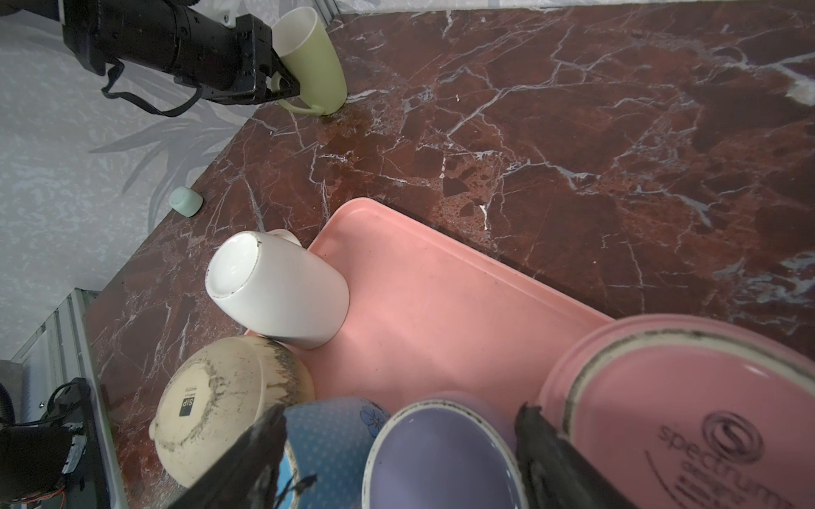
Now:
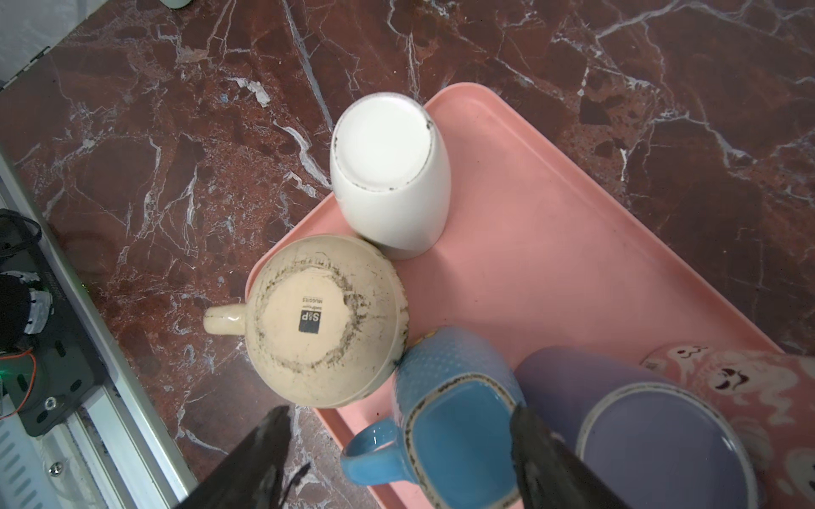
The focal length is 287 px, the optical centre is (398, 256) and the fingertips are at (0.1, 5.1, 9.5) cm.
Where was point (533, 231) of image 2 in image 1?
[417, 294]
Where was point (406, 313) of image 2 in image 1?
[279, 388]
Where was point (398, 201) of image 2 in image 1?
[246, 299]
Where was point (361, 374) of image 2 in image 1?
[221, 446]
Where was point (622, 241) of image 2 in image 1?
[493, 281]
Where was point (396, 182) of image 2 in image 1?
[236, 287]
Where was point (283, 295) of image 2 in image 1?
[175, 390]
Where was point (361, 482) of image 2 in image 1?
out of view
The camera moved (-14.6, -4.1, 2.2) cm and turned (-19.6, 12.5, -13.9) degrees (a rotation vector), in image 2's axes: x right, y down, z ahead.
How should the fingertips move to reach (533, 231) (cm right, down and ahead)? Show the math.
In image 1: (417, 294)
Lens distortion: small
Without the rotation = (417, 294) rotated by (19.6, -12.5, 13.9) degrees = (356, 191)
Shift in x = 356 - 533 = -177 px
Pixels from centre = 356 - 398 = -42 px
Depth = (focal length · move right - pixels from centre · move ahead) / shift = (287 · (-14.6) - (-42) · 2.2) / (-177) = (-4190.2 - (-92.4)) / (-177) = -4097.8 / (-177) = 23.2 cm
Right of the camera = (x - centre x) · depth / focal length = (533 - 398) · 23.2 / 287 = 10.9 cm
Down from the camera = (y - centre y) · depth / focal length = (231 - 256) · 23.2 / 287 = -2.0 cm
From the fingertips = (right, down, depth) - fingertips = (10.9, -2.0, 23.2) - (0.1, 5.1, 9.5) = (10.8, -7.1, 13.7) cm
Would closing now pinch that exact spot? no
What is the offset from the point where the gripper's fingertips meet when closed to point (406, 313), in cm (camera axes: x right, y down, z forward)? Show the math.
In image 1: (279, 388)
Lens distortion: small
Without the rotation = (279, 388) rotated by (19.6, -12.5, 13.9) degrees = (192, 251)
Shift in x = 192 - 406 = -214 px
Pixels from centre = 192 - 398 = -206 px
Depth = (focal length · move right - pixels from centre · move ahead) / shift = (287 · (-14.6) - (-206) · 2.2) / (-214) = (-4190.2 - (-453.2)) / (-214) = -3737 / (-214) = 17.5 cm
Right of the camera ≈ 0.5 cm
Down from the camera ≈ 3.3 cm
From the fingertips = (right, down, depth) - fingertips = (0.5, 3.3, 17.5) - (0.1, 5.1, 9.5) = (0.4, -1.8, 8.0) cm
Would closing now pinch that exact spot? no
